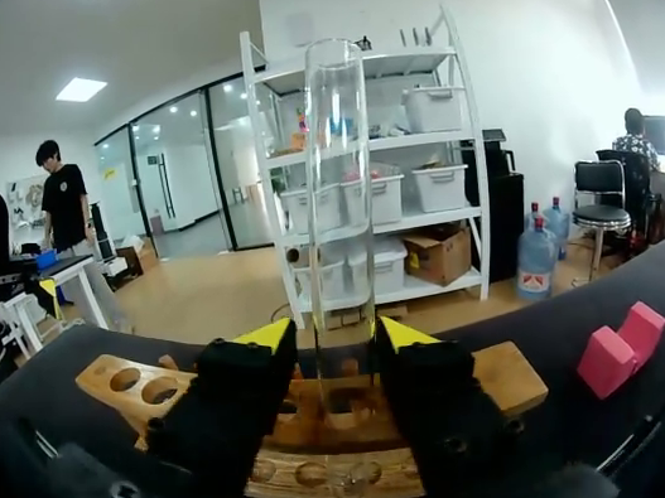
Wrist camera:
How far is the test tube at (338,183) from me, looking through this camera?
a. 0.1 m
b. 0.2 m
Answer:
a
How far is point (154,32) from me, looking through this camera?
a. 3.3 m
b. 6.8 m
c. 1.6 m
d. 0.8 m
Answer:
c
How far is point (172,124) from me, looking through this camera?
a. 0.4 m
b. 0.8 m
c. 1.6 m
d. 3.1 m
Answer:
d
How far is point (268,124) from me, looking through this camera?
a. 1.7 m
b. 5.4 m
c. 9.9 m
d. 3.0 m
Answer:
a
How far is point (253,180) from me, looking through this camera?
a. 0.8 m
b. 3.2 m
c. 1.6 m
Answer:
b
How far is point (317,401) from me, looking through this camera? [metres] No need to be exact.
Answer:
0.1 m
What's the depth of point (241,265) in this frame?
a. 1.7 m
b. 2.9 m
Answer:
b
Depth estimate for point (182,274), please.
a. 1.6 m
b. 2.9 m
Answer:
b
